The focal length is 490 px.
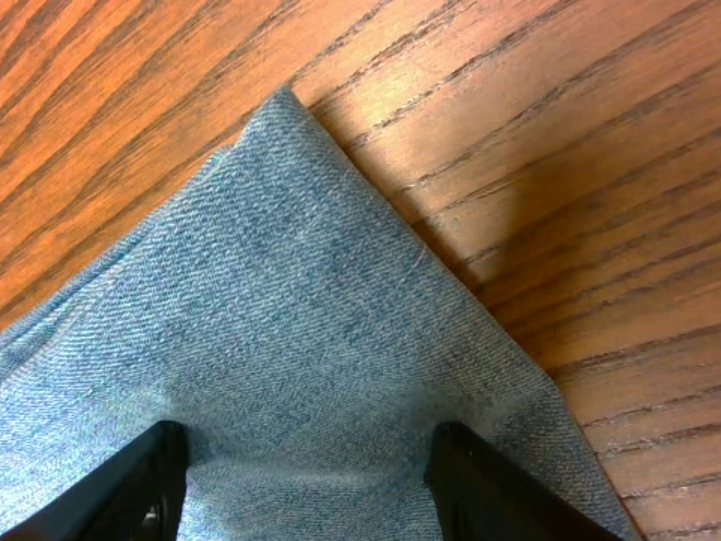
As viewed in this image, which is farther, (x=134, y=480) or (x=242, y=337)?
(x=242, y=337)

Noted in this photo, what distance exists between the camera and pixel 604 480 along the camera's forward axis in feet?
0.318

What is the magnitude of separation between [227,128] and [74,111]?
4.0 centimetres

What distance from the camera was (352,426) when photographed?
99 millimetres

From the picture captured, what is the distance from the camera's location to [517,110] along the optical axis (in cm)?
8.8

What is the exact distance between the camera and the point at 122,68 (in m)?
0.102

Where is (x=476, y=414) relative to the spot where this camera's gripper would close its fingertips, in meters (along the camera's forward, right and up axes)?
(0.002, 0.032, 0.007)

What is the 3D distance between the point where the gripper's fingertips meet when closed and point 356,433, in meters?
0.011

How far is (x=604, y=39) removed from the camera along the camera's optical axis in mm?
83

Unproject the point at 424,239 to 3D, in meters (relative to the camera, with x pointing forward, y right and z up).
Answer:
(0.096, 0.012, 0.006)

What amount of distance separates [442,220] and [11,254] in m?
0.110

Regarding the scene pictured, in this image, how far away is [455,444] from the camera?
0.085m

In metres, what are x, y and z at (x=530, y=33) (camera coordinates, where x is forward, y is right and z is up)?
(0.085, 0.029, 0.040)

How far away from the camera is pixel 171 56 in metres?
0.099

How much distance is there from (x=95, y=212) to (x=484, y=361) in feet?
0.307

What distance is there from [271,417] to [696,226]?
0.085 m

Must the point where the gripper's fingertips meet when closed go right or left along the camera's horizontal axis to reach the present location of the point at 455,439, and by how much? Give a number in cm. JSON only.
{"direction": "right", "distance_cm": 2.6}

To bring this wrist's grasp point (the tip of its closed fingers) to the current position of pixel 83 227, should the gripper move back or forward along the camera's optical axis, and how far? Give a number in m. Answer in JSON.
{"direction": "forward", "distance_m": 0.018}

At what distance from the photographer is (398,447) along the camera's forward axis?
10.0 cm

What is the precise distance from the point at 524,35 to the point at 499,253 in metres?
0.038

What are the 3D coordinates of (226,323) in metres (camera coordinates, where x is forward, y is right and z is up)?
(0.097, -0.027, -0.011)

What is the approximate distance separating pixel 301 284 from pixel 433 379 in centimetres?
3.1

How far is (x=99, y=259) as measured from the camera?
0.109m

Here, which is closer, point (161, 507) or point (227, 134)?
point (161, 507)

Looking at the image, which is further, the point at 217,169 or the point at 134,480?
the point at 217,169
